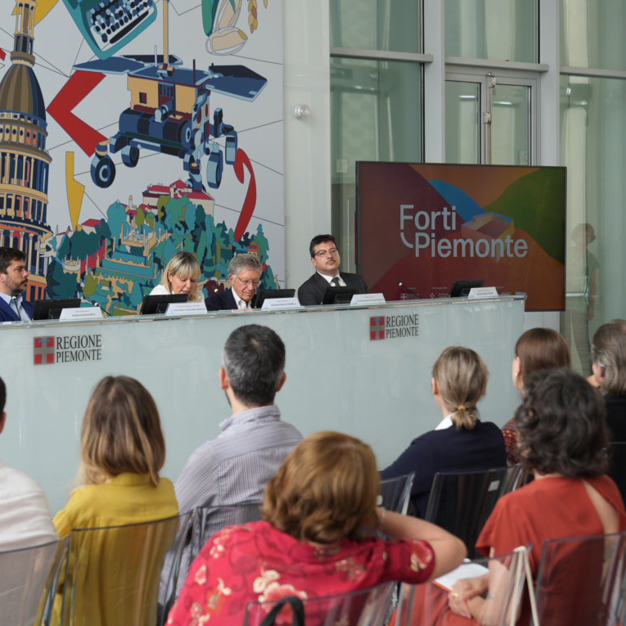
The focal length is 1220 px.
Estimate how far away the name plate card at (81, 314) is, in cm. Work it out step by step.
Edges: (60, 315), (103, 312)
Real size ≈ 20.6 cm
Size in the image = sqrt((103 - 60)^2 + (315 - 312)^2) = 43 px
Distance = focal length * real size / size in the image = 1220 * 20.6 / 43 = 584.5 cm
